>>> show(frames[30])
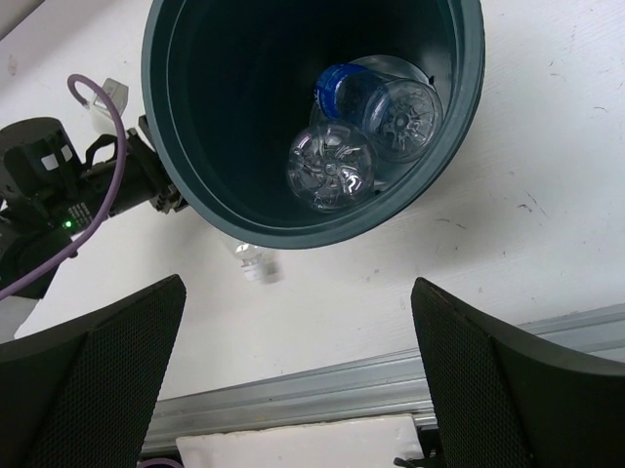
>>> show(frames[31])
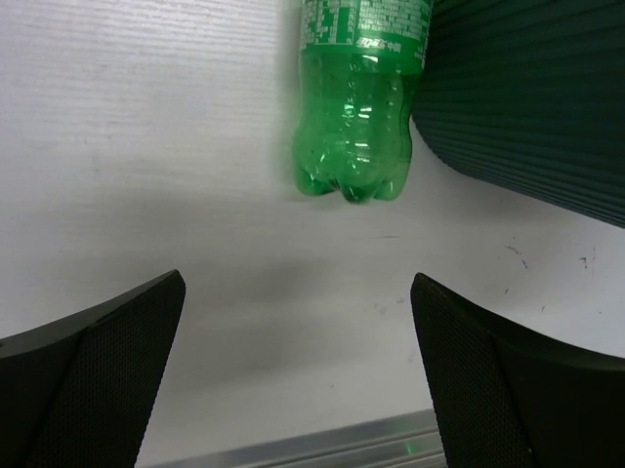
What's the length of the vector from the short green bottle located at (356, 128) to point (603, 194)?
98 millimetres.
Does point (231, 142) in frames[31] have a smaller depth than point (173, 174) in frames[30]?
Yes.
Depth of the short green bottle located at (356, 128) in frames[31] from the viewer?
172 millimetres.
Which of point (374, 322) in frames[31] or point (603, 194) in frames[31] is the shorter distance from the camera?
Point (603, 194) in frames[31].
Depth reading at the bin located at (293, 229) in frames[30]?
259 millimetres.
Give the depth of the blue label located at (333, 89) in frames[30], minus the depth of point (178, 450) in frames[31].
110 millimetres.
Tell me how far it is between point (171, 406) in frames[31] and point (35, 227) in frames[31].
132 millimetres.
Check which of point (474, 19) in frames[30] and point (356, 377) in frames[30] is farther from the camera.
Point (356, 377) in frames[30].
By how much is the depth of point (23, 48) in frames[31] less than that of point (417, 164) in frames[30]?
59 millimetres.
